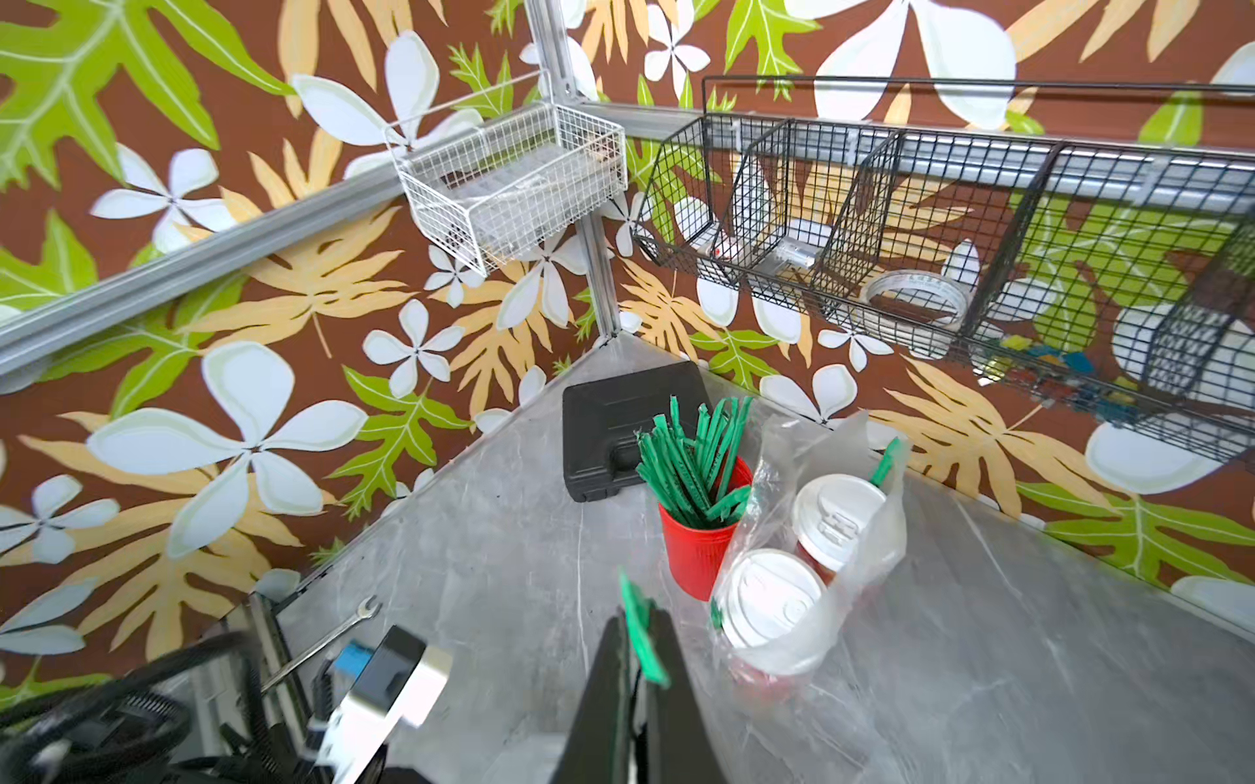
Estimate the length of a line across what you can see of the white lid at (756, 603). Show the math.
Real size ≈ 8.4 cm
Edges: (727, 636), (798, 558)
Apparent size = sqrt((798 - 727)^2 + (636 - 558)^2) = 105 px
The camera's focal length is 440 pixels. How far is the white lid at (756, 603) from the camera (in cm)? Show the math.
Depth = focal length * real size / apparent size = 440 * 8.4 / 105 = 35.2 cm
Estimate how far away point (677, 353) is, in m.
0.877
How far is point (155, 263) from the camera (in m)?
0.427
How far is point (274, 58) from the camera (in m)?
0.446
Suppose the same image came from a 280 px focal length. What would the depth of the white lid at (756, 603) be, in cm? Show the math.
Depth = focal length * real size / apparent size = 280 * 8.4 / 105 = 22.4 cm
